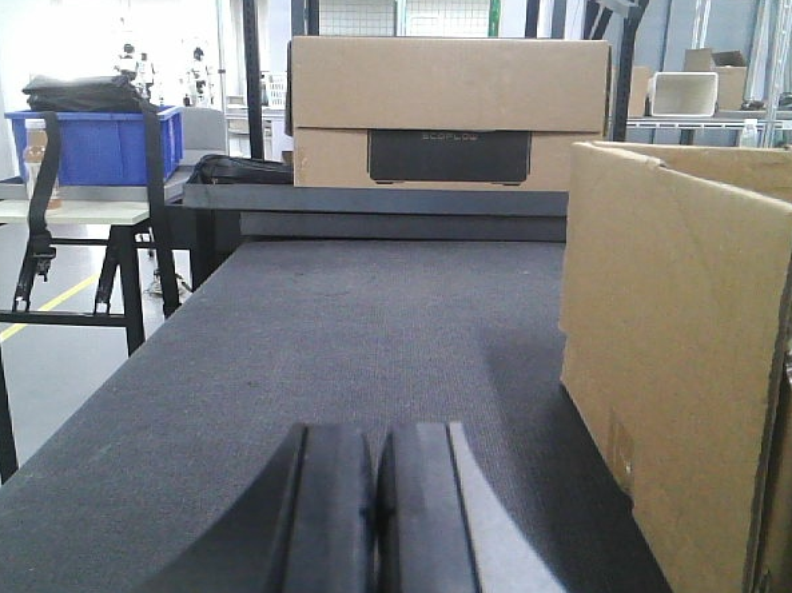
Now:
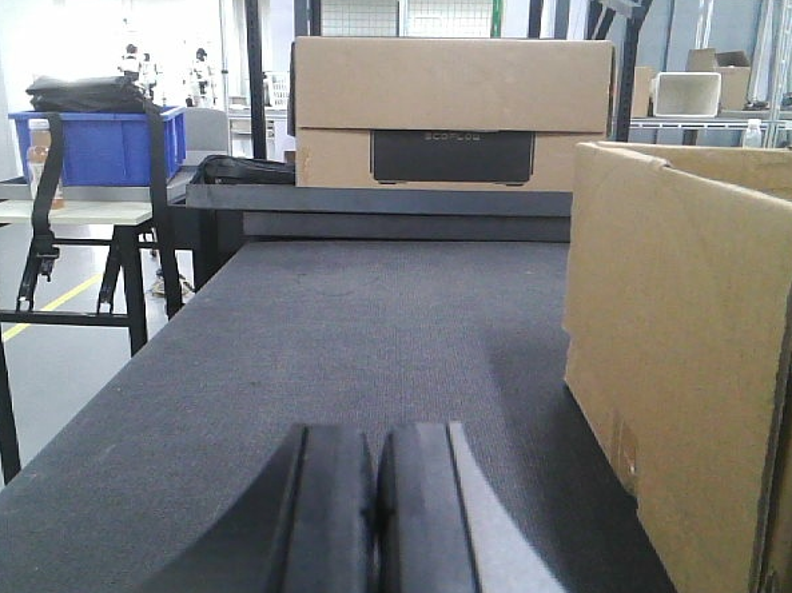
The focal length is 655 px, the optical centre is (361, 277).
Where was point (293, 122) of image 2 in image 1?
[290, 121]
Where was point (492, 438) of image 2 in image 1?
[488, 438]
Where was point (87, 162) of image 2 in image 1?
[84, 162]
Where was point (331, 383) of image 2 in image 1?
[328, 383]
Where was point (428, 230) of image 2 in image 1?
[425, 230]
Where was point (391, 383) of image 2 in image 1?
[388, 383]
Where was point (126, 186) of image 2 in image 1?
[123, 185]
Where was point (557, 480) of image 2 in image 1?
[553, 479]
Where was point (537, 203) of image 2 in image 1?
[533, 203]
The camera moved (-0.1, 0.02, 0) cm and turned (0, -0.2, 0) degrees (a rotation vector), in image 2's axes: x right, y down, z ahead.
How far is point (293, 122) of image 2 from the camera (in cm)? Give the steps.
Same point in image 1: (290, 121)
Lens distortion: small
Corrected for the turn = (290, 121) rotated by (0, 0.2, 0) degrees = (292, 121)
Disparity in x = 292 - 293 = -1 px, too small to triangulate
Depth by eye ≈ 103.5 cm
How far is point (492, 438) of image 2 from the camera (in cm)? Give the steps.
Same point in image 1: (488, 438)
Lens distortion: small
Corrected for the turn = (488, 438) rotated by (0, 0.2, 0) degrees = (490, 438)
Disparity in x = 490 - 492 = -2 px, too small to triangulate
Depth by eye ≈ 45.6 cm
